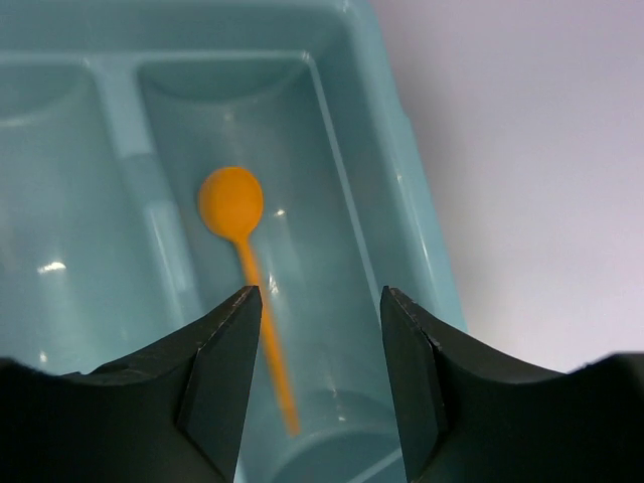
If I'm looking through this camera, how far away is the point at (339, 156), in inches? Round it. 9 inches
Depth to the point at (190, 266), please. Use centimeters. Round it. 17 centimeters
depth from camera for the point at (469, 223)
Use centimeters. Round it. 24 centimeters
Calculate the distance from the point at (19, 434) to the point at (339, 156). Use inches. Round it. 8 inches
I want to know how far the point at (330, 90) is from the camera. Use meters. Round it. 0.23 meters
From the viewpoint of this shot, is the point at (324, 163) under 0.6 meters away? yes
